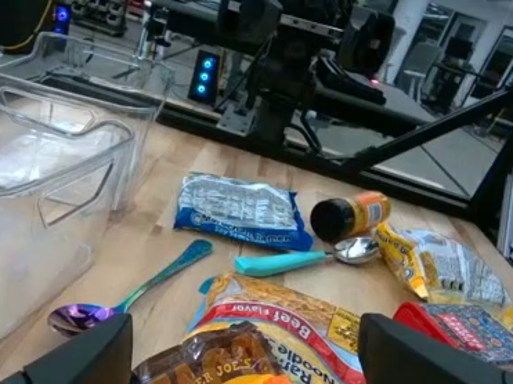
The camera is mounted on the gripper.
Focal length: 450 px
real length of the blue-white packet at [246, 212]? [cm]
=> Measured end to end, the blue-white packet at [246, 212] is approximately 13.0 centimeters.
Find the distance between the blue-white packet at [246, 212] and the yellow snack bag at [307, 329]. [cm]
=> In the real scene, the blue-white packet at [246, 212] and the yellow snack bag at [307, 329] are separated by 19.9 centimeters, point to point.
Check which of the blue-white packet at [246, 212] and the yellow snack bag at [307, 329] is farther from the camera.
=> Ranking the blue-white packet at [246, 212] and the yellow snack bag at [307, 329] by depth, the farther comes out as the blue-white packet.
